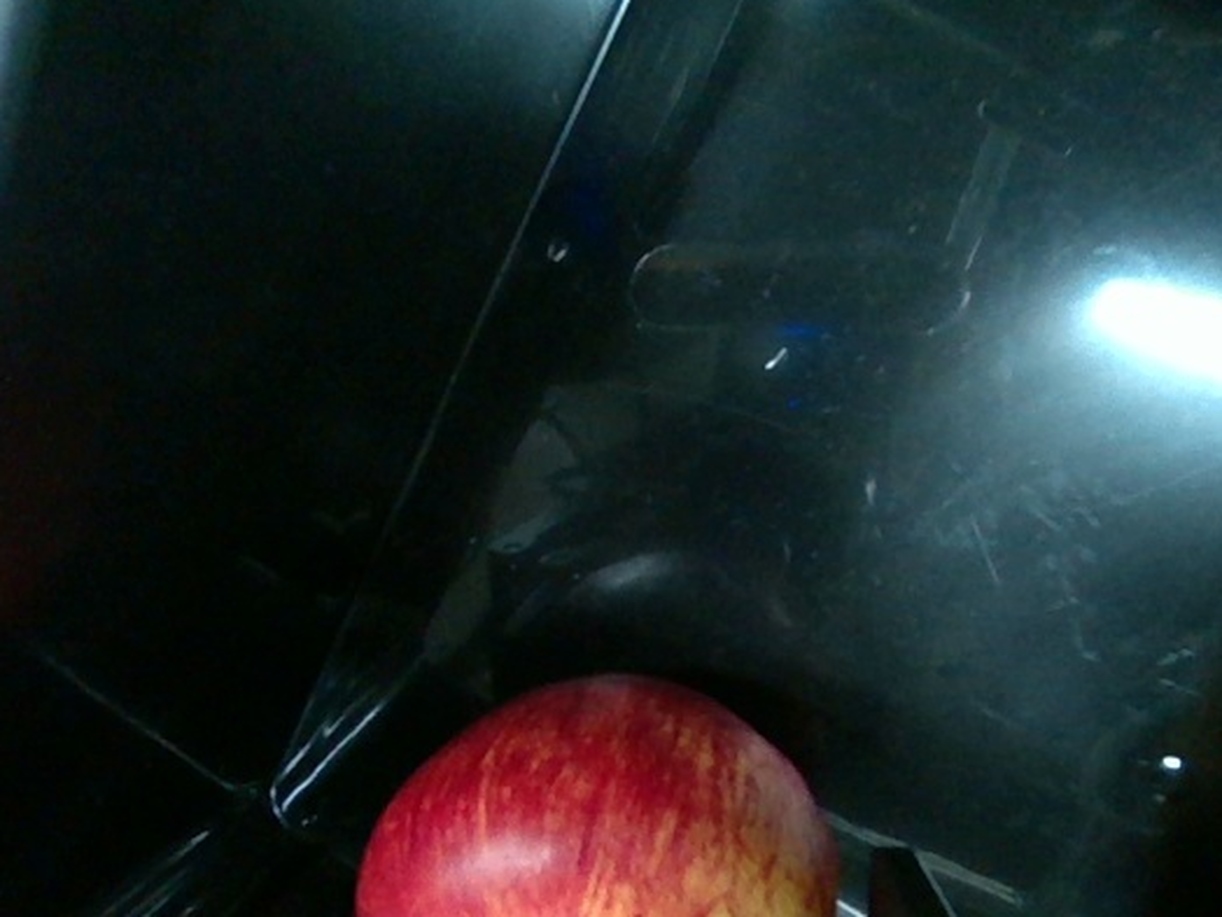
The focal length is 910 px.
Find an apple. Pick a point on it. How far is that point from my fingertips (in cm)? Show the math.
Where the fingertips would meet: pixel (603, 895), depth ≈ 16.4 cm
Apple: pixel (598, 883), depth ≈ 11.3 cm
Ahead = object depth - fingertip depth = 11.3 - 16.4 = -5.1 cm
Right of the fingertips ≈ 0.3 cm
Down from the fingertips ≈ -2.1 cm
Straight-line distance = √(ahead² + right² + down²) = √((-5.1)² + 0.3² + (-2.1)²) = 5.5 cm
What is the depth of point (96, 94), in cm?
6.9
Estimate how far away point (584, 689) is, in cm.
14.5
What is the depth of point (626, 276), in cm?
15.5
